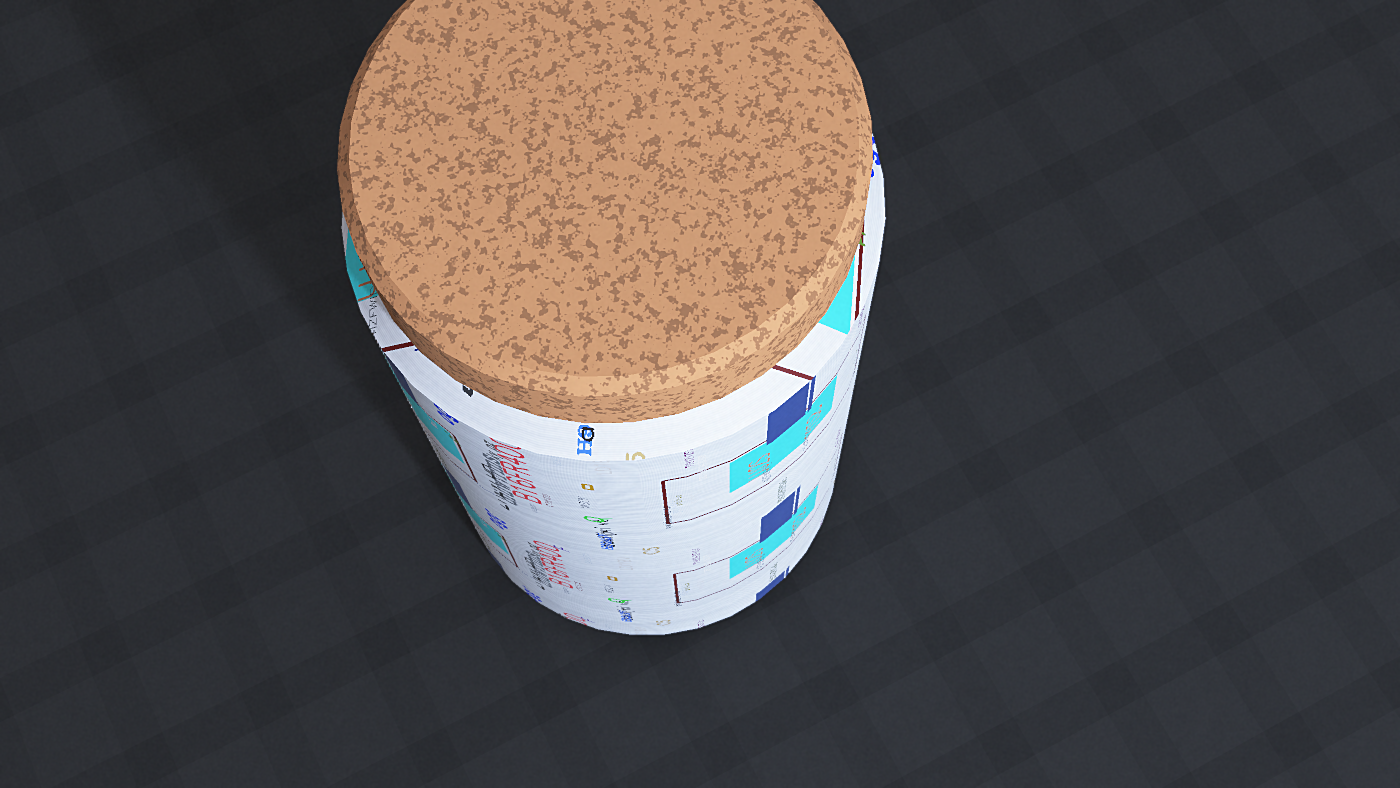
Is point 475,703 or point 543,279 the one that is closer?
point 543,279

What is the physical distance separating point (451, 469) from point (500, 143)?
0.07 metres

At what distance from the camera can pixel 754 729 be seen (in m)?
0.35

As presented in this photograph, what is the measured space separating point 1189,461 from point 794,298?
0.565ft

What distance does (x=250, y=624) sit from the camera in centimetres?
36.0

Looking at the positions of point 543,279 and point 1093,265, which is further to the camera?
point 1093,265

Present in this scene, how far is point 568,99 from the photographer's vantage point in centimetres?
23.6

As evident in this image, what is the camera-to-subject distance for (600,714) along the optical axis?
35.3 centimetres

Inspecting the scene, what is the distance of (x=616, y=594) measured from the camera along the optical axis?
0.32m

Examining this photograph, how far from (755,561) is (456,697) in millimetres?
76

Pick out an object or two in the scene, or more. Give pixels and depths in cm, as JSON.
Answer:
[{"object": "jar", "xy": [620, 282], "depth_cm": 22.7}]

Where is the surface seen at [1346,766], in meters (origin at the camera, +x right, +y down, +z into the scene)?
(0.130, 0.075, 0.347)

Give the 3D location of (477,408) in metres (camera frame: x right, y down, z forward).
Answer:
(-0.031, 0.002, 0.240)

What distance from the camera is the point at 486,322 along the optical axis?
225 millimetres

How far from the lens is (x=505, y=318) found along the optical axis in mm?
225

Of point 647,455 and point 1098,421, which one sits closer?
point 647,455

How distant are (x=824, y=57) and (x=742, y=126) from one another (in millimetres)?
15

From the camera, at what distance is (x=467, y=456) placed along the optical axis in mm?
261
